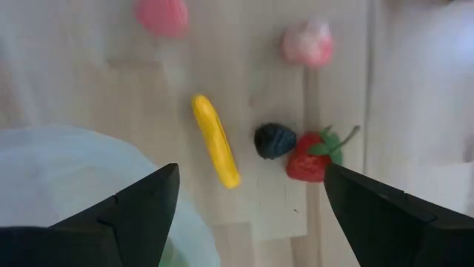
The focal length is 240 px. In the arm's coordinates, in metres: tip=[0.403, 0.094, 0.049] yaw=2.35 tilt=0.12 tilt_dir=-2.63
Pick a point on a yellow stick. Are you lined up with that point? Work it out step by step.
Yellow stick: at (215, 150)
Going straight down, the gripper lands at: (248, 138)
Offset right in the image ≈ -0.023 m
Offset up in the image ≈ -0.009 m
Image right, in the arm's axes = (cos(yaw), sin(yaw)) = (cos(2.35), sin(2.35)) = (-0.703, 0.711)
Image up, in the arm's axes = (-sin(yaw), cos(yaw)) = (-0.711, -0.703)
Move = offset right · image right + offset up · image up = -0.023 · (-0.703, 0.711) + (-0.009) · (-0.711, -0.703) = (0.023, -0.010) m
Target = tip + move = (0.403, 0.094) + (0.023, -0.010) = (0.426, 0.084) m
Distance to move = √(0.023² + (-0.010)²) = 0.025 m
Lined up (within 0.02 m)? 0.025 ≥ 0.02, so no
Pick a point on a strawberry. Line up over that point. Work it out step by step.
Strawberry: at (311, 157)
Going straight down, the gripper lands at: (248, 138)
Offset right in the image ≈ 0.041 m
Offset up in the image ≈ -0.011 m
Image right, in the arm's axes = (cos(yaw), sin(yaw)) = (cos(2.35), sin(2.35)) = (-0.703, 0.711)
Image up, in the arm's axes = (-sin(yaw), cos(yaw)) = (-0.711, -0.703)
Move = offset right · image right + offset up · image up = 0.041 · (-0.703, 0.711) + (-0.011) · (-0.711, -0.703) = (-0.021, 0.037) m
Target = tip + move = (0.403, 0.094) + (-0.021, 0.037) = (0.382, 0.131) m
Distance to move = √((-0.021)² + 0.037²) = 0.043 m
Lined up before the move (within 0.02 m)? 0.043 ≥ 0.02, so no
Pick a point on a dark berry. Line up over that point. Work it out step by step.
Dark berry: at (275, 141)
Going straight down, the gripper lands at: (248, 138)
Offset right in the image ≈ 0.017 m
Offset up in the image ≈ 0.000 m
Image right, in the arm's axes = (cos(yaw), sin(yaw)) = (cos(2.35), sin(2.35)) = (-0.703, 0.711)
Image up, in the arm's axes = (-sin(yaw), cos(yaw)) = (-0.711, -0.703)
Move = offset right · image right + offset up · image up = 0.017 · (-0.703, 0.711) + 0.000 · (-0.711, -0.703) = (-0.012, 0.012) m
Target = tip + move = (0.403, 0.094) + (-0.012, 0.012) = (0.391, 0.106) m
Distance to move = √((-0.012)² + 0.012²) = 0.017 m
Lined up before the move (within 0.02 m)? 0.017 < 0.02, so yes
